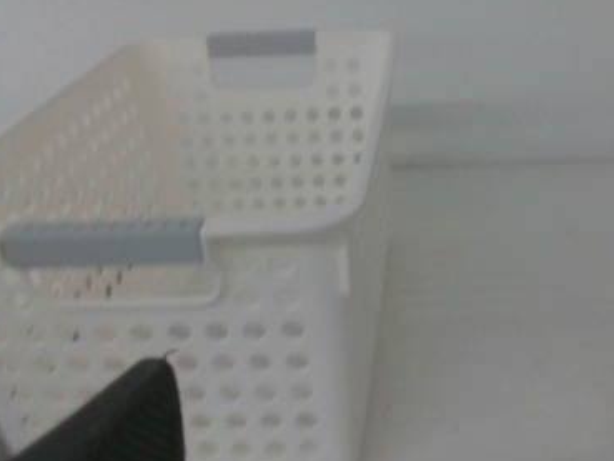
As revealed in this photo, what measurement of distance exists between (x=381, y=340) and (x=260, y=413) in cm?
13.6

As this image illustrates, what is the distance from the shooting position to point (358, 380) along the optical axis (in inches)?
13.22

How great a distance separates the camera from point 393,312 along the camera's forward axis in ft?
1.479

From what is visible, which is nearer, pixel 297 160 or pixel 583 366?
pixel 583 366

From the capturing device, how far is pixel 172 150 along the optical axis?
52.8 centimetres

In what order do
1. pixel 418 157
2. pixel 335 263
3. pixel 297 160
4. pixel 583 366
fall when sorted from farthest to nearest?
pixel 418 157 > pixel 297 160 > pixel 583 366 > pixel 335 263

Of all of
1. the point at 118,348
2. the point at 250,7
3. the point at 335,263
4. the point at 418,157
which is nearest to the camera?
the point at 335,263

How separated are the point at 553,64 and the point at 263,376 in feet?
1.307

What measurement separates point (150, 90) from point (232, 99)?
0.173ft

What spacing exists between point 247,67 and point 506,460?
298 millimetres

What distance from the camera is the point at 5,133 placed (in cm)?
36.2

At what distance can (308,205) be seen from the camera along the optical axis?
53.8 centimetres

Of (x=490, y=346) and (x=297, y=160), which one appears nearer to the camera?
(x=490, y=346)

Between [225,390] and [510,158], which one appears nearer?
[225,390]

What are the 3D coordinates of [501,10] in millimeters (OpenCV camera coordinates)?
(148, -168, 560)

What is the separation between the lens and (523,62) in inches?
22.81

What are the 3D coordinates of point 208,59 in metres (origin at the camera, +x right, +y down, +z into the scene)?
(-0.063, -0.111, 0.495)

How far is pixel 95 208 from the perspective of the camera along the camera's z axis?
43.6cm

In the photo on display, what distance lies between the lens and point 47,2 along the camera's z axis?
60.0 cm

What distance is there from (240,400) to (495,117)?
1.268 feet

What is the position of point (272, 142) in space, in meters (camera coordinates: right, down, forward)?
(-0.024, -0.060, 0.518)

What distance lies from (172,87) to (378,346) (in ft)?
0.728

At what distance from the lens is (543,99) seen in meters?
0.593
